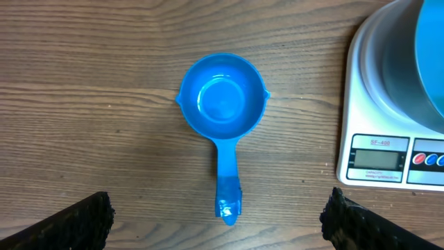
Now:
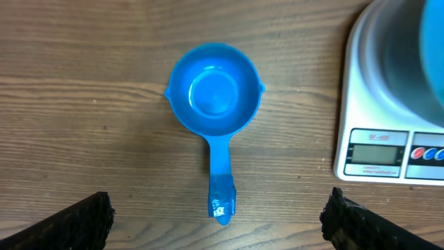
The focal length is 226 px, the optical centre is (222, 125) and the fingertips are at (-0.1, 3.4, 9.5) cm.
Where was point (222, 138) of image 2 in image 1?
[229, 142]
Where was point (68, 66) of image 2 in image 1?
[87, 73]
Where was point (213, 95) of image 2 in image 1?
[221, 101]
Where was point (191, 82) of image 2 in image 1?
[200, 89]
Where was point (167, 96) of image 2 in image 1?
[179, 101]
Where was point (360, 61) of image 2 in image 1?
[360, 70]
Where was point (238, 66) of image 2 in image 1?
[245, 74]
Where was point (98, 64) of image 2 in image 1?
[114, 72]
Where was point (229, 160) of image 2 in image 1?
[236, 163]
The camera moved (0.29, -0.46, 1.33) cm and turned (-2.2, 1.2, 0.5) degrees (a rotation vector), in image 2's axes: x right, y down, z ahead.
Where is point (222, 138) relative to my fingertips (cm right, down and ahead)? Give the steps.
Match in image 1: (229, 142)
Lens distortion: small
With the camera's turn undone = (229, 142) rotated by (2.2, -1.2, -0.5) degrees = (224, 133)
Disparity in y = 133 - 138 = -5 px, too small to triangulate
Depth by eye: about 21.3 cm
Right of the camera = (x - centre x) * depth / focal length = (222 - 222) * 21.3 / 226 = 0.0 cm
Down from the camera = (y - centre y) * depth / focal length = (138 - 125) * 21.3 / 226 = 1.2 cm
Offset = (right, down, depth) - fingertips = (0.0, 1.2, 21.3) - (-0.1, 3.4, 9.5) = (0.1, -2.2, 11.8) cm
Between the fingers? no
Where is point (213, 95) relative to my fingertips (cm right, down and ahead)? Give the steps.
Match in image 1: (221, 101)
Lens distortion: small
With the camera's turn undone = (221, 101) rotated by (2.2, -1.2, -0.5) degrees = (216, 92)
Disparity in x = 216 - 213 = 3 px, too small to triangulate
Depth by eye: about 25.2 cm
Right of the camera = (x - centre x) * depth / focal length = (213 - 222) * 25.2 / 226 = -1.0 cm
Down from the camera = (y - centre y) * depth / focal length = (95 - 125) * 25.2 / 226 = -3.3 cm
Offset = (right, down, depth) - fingertips = (-1.0, -3.3, 25.2) - (-0.1, 3.4, 9.5) = (-0.9, -6.7, 15.7) cm
Between the fingers? no
